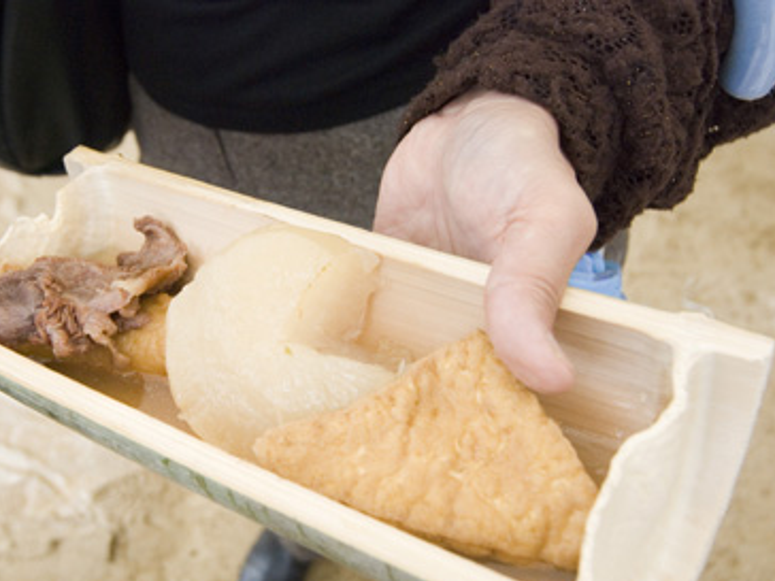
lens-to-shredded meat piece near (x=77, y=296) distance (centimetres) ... 39.9
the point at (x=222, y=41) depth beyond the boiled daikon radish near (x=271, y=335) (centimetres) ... 11.2
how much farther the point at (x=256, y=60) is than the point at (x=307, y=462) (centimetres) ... 13.9
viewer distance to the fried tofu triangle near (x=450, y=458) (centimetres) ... 33.6
